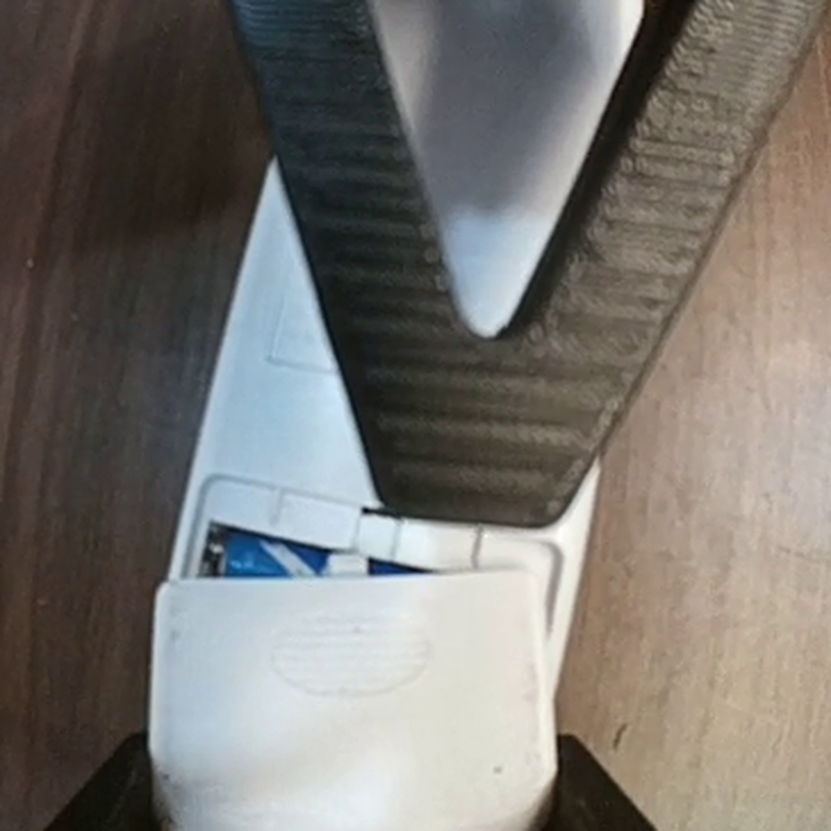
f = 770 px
How far forward, along the gripper's axis, is the remote control @ (281, 358) from the tips of the jaws, in inches? 1.2 inches.
How much lateral travel brings the tool tip in line with the remote control @ (281, 358), in inches? 0.4 inches to the left.
I want to touch the cover @ (347, 709). How should I move, in my own frame, in inches? 0.0 inches to the left, 0.7 inches up, 0.1 inches back.
